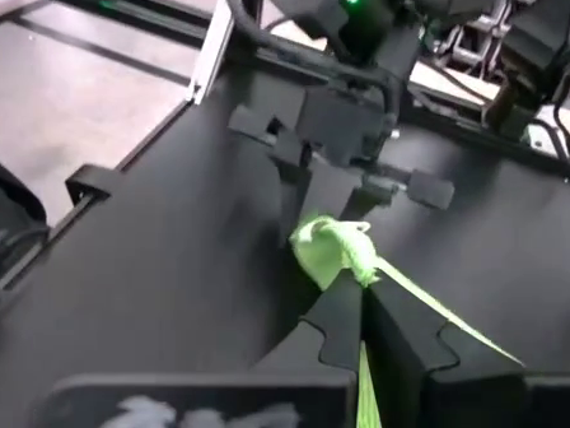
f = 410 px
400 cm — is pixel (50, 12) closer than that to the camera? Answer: yes
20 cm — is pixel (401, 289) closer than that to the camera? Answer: yes
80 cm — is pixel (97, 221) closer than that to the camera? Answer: yes
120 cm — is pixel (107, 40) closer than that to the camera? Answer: no
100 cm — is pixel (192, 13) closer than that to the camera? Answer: yes
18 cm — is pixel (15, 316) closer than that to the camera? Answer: no
